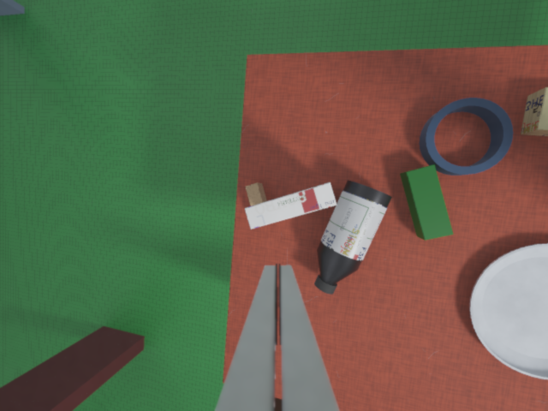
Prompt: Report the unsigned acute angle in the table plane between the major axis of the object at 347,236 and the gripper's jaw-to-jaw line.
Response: roughly 67 deg

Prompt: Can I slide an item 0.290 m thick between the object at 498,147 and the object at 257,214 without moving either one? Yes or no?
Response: no

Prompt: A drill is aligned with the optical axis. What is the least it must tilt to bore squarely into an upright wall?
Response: roughly 77 deg

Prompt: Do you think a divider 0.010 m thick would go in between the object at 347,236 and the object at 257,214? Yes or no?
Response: no

